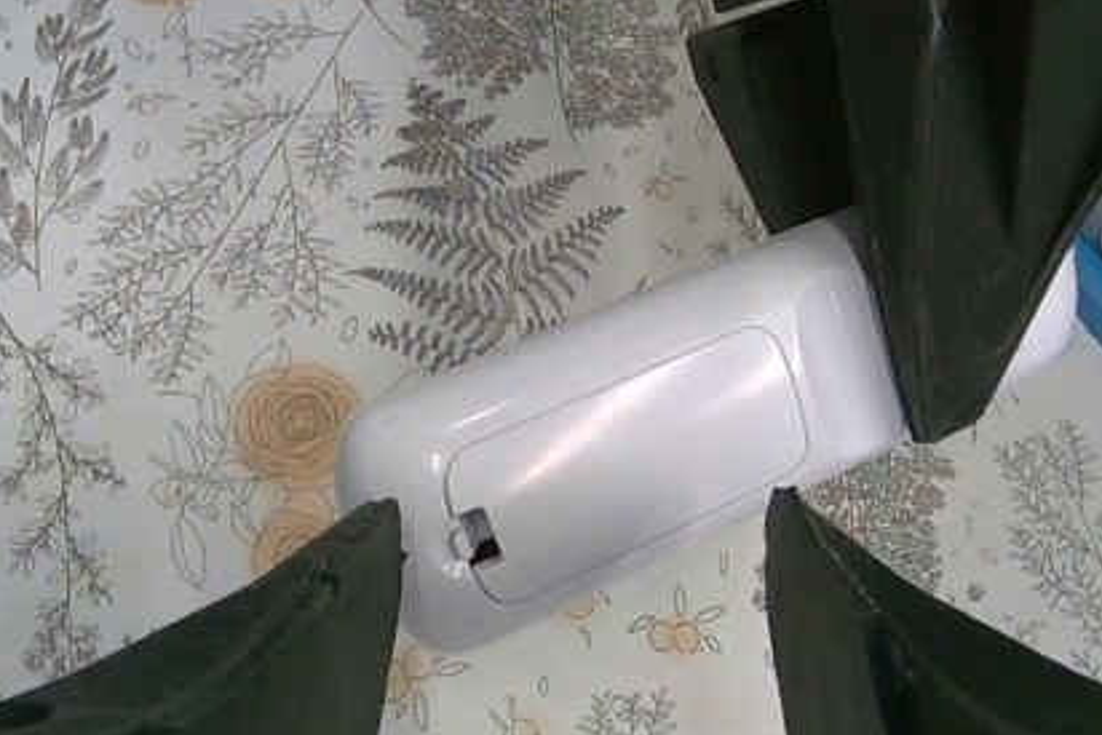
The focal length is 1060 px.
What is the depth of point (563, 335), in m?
0.17
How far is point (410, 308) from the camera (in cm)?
34.1
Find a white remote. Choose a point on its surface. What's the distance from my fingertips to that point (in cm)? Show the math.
Where the fingertips would meet: at (582, 523), depth ≈ 14.9 cm
White remote: at (587, 450), depth ≈ 16.6 cm
Forward = object depth - fingertip depth = 16.6 - 14.9 = 1.7 cm
Right of the fingertips ≈ 0.1 cm
Down from the fingertips ≈ -0.9 cm
Total distance = √(forward² + right² + down²) = √(1.7² + 0.1² + (-0.9)²) = 1.9 cm
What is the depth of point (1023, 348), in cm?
19.3
